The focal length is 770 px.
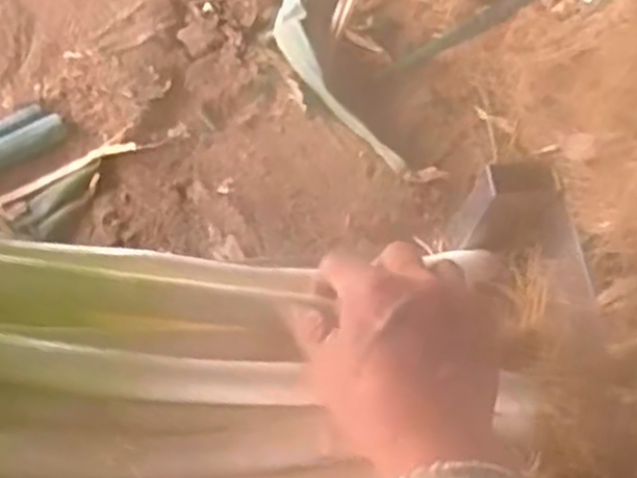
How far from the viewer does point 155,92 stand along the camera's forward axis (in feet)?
3.027

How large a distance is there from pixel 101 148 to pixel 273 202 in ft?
0.663

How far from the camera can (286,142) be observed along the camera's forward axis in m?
0.902

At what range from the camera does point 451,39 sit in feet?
3.218

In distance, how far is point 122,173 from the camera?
85.1 cm

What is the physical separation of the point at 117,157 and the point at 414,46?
15.45 inches

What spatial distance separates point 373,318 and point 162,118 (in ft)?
1.986

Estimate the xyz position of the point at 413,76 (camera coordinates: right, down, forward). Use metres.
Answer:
(0.113, -0.194, 0.964)

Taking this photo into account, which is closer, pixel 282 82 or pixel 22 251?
pixel 22 251

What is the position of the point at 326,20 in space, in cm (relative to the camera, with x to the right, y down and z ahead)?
(0.8, -27.0, 99.3)

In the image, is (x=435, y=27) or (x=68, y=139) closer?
(x=68, y=139)

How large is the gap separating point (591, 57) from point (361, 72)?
264mm

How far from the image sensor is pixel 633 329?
724 mm

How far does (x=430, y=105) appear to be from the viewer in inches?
37.05

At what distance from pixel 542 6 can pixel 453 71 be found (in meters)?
0.120

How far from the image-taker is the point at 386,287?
37.7cm

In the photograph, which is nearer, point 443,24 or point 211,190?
point 211,190

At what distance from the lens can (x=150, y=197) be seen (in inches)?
33.04

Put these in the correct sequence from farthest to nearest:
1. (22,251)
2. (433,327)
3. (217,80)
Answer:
(217,80), (22,251), (433,327)

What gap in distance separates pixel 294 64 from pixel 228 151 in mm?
145

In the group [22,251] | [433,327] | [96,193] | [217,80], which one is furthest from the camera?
[217,80]

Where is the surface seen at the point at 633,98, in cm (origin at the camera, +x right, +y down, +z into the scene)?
(30.3, -13.4, 78.3)

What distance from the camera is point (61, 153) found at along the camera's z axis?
2.784 feet
